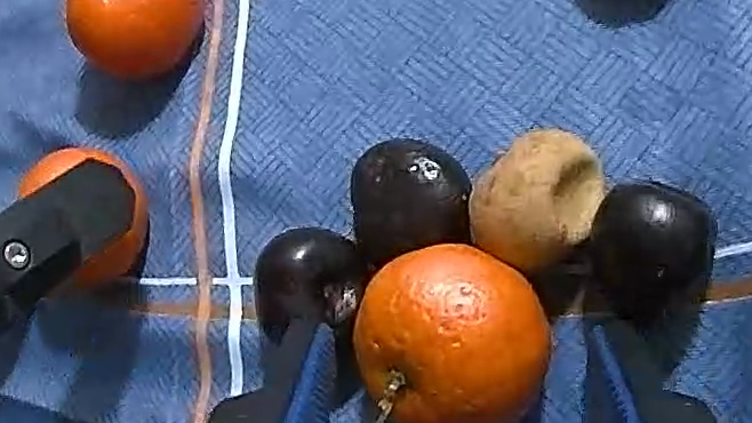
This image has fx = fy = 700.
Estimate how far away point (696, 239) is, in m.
0.11
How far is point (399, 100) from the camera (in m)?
0.16
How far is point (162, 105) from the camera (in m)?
0.18
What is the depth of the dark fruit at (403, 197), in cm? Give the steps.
Real span ≈ 2.4 cm
Edge pixels: (352, 213), (470, 178)
Span in the image = √((470 − 352)² + (213 − 178)²) = 123 px
Distance from the camera = focal length × real span ÷ span in the image = 700 × 2.4 ÷ 123 = 13.7 cm
